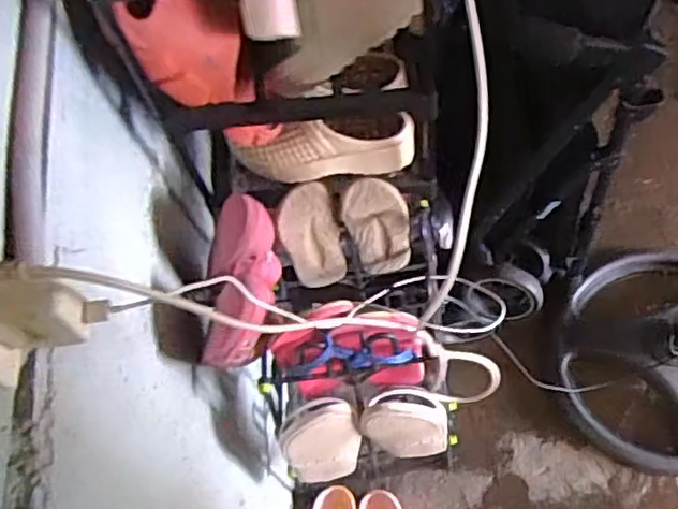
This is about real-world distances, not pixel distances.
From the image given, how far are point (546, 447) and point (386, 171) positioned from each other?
0.657 m

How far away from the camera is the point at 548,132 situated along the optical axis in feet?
2.875

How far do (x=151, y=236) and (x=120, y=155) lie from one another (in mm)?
93

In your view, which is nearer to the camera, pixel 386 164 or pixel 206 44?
pixel 206 44

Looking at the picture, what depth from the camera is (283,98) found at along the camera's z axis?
842 millimetres

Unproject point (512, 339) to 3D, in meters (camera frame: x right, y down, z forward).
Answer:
(0.344, 0.168, 1.332)

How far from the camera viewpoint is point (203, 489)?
867mm

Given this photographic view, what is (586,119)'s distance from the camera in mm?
861

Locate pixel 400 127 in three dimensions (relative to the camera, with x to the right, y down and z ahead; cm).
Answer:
(8.3, -15.9, 90.9)

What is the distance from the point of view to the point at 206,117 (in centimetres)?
81.8

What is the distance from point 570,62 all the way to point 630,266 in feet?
2.411

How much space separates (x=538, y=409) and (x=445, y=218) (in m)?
0.479

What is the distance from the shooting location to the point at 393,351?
32.29 inches

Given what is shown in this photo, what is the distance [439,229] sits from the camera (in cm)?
105.9

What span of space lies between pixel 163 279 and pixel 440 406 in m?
0.369

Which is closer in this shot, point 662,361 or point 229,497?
point 229,497

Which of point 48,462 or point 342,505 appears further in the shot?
point 342,505

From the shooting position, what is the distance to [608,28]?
29.96 inches

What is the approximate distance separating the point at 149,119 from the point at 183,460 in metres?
0.399

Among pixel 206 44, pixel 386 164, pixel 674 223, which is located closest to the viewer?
pixel 206 44

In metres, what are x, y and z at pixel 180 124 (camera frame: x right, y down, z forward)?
(-0.164, -0.136, 0.821)

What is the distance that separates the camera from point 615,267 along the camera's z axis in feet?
4.519

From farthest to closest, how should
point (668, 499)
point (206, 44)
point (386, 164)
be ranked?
1. point (668, 499)
2. point (386, 164)
3. point (206, 44)
